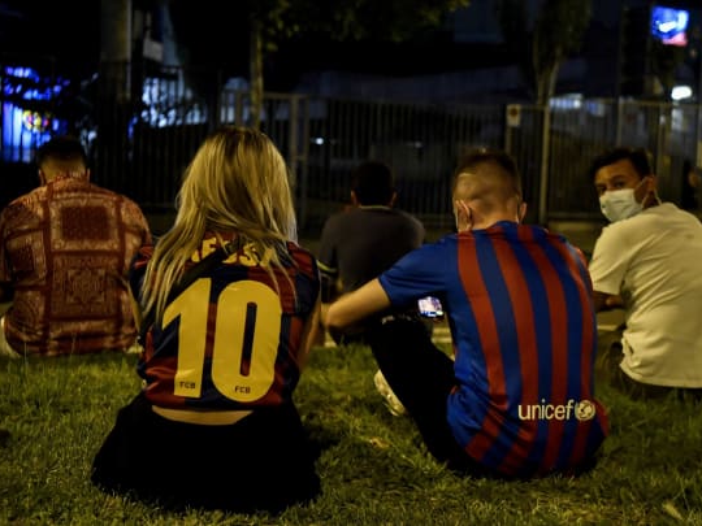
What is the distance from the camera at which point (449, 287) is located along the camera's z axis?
3866 mm

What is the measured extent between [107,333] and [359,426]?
156cm

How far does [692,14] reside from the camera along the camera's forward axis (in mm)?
53741

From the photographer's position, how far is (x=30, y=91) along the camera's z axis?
18.4m

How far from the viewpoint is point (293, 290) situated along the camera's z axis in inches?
147

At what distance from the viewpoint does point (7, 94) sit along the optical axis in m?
18.2

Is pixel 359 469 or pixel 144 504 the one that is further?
pixel 359 469

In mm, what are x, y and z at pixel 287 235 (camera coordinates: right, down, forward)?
(-211, -91, 3855)

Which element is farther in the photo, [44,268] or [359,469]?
[44,268]

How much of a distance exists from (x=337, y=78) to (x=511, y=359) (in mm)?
41613

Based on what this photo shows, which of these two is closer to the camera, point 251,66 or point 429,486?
point 429,486

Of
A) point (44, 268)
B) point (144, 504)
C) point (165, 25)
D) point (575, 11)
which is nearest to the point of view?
point (144, 504)

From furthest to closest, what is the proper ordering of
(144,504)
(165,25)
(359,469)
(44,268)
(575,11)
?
(165,25) → (575,11) → (44,268) → (359,469) → (144,504)

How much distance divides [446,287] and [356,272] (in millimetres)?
3291

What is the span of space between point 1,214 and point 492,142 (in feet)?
57.5

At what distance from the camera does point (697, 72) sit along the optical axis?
51936 mm

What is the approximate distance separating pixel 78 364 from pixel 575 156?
1805 centimetres

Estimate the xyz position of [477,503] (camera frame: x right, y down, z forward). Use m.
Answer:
(0.44, 0.83, 3.98)

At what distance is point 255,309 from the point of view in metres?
3.62

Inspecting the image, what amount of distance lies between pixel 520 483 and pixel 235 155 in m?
1.56

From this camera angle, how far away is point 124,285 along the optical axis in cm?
573

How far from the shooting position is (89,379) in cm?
570

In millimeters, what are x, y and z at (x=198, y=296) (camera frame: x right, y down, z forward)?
(-473, 105, 3579)
